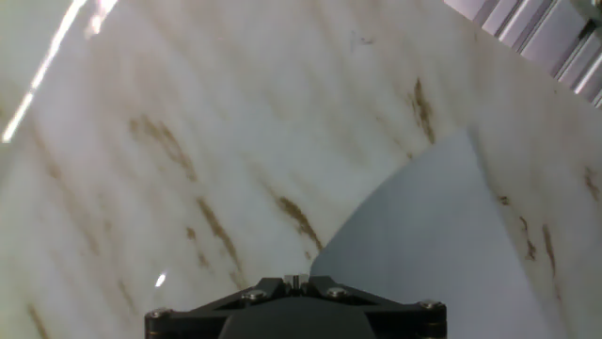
### Checking: how far is the spot at pixel <2, 82> from my camera right now? Roughly is fine. Reply in plain English.
I'd estimate 399 mm.

